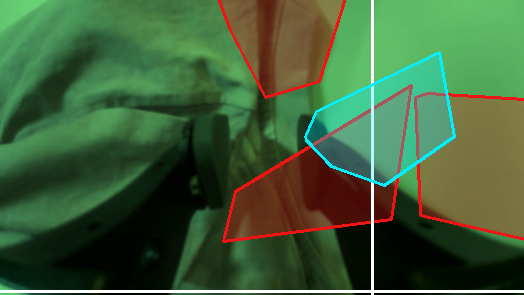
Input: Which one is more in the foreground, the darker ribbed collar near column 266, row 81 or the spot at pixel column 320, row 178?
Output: The spot at pixel column 320, row 178 is closest.
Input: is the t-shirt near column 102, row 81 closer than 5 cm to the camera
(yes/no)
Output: No.
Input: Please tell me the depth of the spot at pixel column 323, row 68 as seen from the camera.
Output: It's 14.5 cm away.
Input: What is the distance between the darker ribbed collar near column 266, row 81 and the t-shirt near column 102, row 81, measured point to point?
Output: Around 9.1 cm.
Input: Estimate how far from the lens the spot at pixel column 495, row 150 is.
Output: Roughly 14.8 cm from the viewpoint.
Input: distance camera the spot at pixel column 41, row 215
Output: Looks like 12.2 cm.
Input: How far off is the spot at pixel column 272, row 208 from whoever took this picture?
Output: Estimated at 13.4 cm.
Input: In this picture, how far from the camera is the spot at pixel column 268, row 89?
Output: It's about 14.3 cm away.
